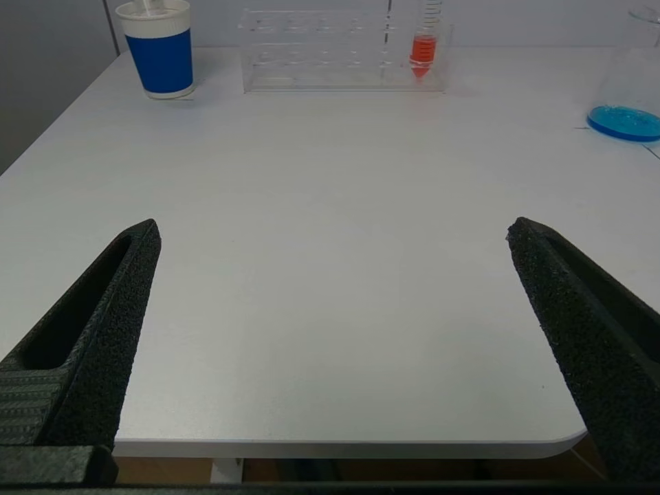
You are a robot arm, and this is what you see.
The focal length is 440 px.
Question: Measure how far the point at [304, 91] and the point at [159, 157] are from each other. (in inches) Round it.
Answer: about 8 in

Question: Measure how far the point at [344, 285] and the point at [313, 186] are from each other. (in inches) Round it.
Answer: about 5 in

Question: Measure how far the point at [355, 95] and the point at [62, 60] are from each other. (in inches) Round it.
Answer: about 20 in

